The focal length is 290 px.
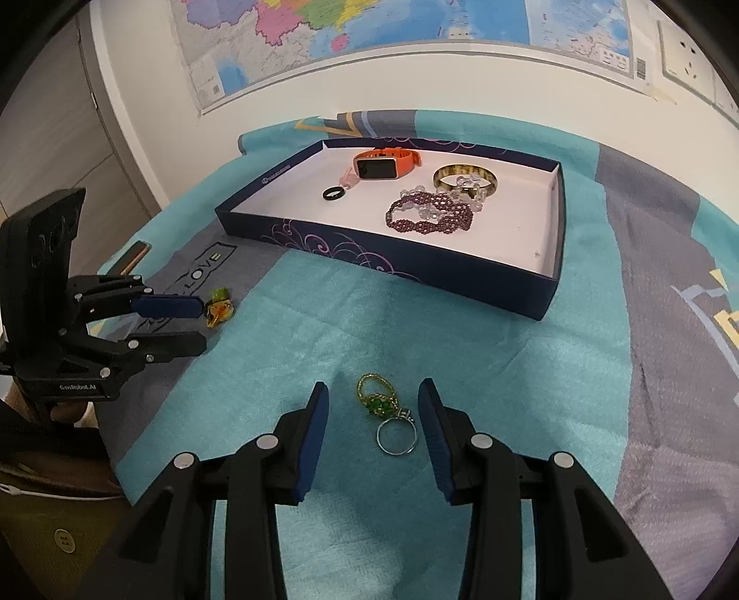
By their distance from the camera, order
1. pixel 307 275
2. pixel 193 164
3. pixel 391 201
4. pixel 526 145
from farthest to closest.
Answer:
pixel 193 164, pixel 526 145, pixel 391 201, pixel 307 275

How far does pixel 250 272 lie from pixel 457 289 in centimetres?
15.9

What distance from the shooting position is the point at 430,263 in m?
0.153

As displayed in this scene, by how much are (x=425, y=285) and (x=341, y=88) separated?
1.339ft

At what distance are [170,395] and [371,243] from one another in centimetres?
16.7

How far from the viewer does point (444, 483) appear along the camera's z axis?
0.228ft

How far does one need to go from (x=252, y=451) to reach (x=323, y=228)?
0.144m

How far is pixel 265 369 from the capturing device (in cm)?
15.2

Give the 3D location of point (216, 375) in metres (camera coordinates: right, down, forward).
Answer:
(-0.096, 0.035, 0.155)

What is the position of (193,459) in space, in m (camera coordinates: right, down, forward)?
(-0.051, 0.040, 0.063)

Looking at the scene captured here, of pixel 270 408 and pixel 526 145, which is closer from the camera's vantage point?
pixel 270 408

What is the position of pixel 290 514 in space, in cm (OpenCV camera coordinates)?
(-3.6, 8.7, 10.0)

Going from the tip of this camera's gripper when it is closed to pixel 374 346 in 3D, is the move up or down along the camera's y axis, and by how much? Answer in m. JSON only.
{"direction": "up", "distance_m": 0.022}

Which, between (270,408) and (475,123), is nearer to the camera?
(270,408)

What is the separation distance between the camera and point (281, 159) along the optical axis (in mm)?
413

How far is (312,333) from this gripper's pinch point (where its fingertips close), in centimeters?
5.6

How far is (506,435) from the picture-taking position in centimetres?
10.6

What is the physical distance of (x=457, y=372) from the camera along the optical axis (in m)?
0.131

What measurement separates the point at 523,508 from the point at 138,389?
0.253 meters

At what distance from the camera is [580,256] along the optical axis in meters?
0.161

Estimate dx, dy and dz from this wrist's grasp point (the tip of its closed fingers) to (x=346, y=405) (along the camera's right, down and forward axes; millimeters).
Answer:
(-13, 5, 2)

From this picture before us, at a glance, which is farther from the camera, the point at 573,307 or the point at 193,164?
the point at 193,164

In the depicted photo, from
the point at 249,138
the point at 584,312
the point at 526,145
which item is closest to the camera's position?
the point at 584,312

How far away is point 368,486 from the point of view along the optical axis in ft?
0.345

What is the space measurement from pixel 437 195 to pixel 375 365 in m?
0.141

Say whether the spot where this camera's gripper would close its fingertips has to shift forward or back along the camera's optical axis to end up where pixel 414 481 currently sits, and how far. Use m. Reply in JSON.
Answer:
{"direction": "back", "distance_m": 0.026}

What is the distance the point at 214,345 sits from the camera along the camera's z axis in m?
0.171
